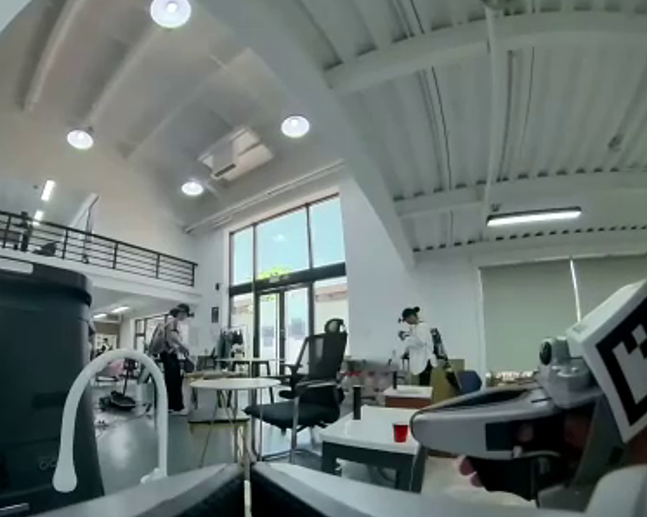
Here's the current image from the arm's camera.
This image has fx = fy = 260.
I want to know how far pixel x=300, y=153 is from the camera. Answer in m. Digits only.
5.66

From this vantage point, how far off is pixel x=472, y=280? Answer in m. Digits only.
4.43

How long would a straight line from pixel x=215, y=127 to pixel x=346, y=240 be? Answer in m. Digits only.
3.34

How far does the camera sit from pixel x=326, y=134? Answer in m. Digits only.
2.02

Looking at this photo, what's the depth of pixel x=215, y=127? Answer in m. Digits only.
4.88

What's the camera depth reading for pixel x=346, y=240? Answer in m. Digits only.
5.27

